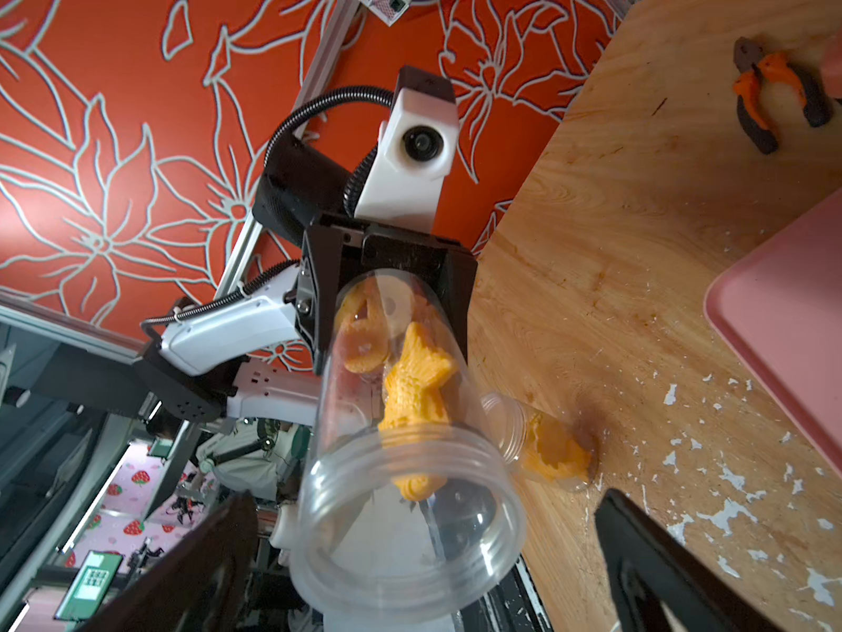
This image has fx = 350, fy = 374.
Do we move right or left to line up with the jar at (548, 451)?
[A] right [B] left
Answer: [A]
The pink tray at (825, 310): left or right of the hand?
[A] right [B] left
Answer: [A]
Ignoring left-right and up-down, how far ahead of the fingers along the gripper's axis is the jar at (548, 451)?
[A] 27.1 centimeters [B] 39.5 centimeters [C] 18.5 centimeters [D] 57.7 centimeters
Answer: [C]
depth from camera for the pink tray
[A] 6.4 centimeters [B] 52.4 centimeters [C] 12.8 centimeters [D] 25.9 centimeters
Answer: [D]
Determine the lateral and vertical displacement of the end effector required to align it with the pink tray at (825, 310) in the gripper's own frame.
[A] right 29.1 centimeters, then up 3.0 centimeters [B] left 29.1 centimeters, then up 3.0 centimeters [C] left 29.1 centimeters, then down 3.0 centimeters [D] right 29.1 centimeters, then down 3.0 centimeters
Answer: [D]
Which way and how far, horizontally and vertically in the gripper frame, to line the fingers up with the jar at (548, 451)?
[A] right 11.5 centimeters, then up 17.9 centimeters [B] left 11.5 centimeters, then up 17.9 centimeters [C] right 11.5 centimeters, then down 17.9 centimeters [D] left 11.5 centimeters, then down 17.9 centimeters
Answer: [C]
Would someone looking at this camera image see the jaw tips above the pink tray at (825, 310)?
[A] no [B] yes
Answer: [A]
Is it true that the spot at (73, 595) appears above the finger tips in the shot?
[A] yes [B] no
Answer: [B]
